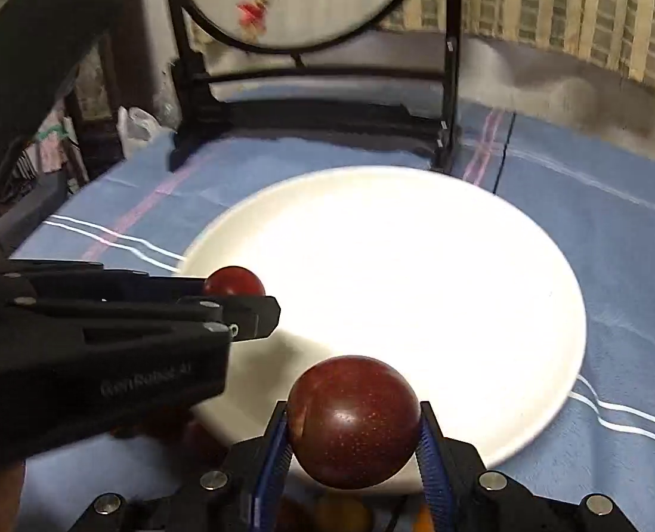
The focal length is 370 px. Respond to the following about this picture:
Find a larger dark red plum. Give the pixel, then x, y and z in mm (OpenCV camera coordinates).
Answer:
[354, 421], at (7, 39, 87)

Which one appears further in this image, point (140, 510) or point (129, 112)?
point (129, 112)

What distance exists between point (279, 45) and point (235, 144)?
0.15m

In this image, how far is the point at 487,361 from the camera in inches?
7.55

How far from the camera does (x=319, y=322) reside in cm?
22.6

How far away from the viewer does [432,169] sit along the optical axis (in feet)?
1.11

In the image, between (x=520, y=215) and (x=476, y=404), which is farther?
(x=520, y=215)

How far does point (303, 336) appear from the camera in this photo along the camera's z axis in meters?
0.22

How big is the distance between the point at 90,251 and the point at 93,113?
1.53m

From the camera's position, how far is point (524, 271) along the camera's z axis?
229mm

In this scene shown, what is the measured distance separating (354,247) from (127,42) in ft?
5.02

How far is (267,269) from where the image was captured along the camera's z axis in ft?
0.88

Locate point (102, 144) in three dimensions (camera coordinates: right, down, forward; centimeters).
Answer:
(-107.3, -61.7, 145.5)

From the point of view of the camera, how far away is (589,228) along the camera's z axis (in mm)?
285

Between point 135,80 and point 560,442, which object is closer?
point 560,442

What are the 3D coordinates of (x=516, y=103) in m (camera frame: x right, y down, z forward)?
(0.512, -0.476, 0.864)

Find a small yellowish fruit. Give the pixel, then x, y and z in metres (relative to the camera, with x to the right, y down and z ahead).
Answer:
(344,518), at (0.006, 0.104, 0.126)

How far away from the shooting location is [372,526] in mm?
137

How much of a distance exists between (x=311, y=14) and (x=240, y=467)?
409 millimetres
